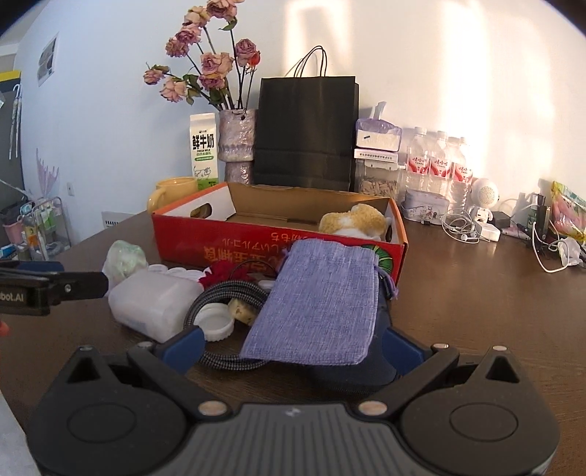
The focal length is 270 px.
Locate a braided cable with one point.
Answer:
(220, 293)

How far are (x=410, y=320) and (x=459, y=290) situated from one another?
0.383 ft

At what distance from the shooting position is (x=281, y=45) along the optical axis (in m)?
0.60

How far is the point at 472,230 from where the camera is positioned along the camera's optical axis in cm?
51.9

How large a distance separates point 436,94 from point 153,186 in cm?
104.6

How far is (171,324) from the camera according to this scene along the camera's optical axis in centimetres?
21.5

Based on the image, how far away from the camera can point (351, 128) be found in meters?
0.56

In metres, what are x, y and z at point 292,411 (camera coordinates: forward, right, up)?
(0.055, 0.000, -0.033)

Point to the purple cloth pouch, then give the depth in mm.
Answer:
(322,308), 215 mm

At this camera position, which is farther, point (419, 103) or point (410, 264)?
point (419, 103)

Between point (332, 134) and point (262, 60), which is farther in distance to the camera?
point (262, 60)

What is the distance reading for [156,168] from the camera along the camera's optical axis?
3.059 ft

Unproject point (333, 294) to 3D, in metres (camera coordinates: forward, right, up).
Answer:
(0.224, 0.032, -0.025)

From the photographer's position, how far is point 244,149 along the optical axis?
2.223 ft

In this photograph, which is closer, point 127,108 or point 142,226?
point 142,226

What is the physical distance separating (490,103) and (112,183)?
150.7 cm

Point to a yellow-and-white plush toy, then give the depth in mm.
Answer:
(353, 220), 369 mm

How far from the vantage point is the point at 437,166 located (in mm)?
590

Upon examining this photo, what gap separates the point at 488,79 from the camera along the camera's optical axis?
0.46 m

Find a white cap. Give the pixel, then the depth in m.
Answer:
(216, 326), 0.228 m

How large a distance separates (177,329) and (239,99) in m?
0.62
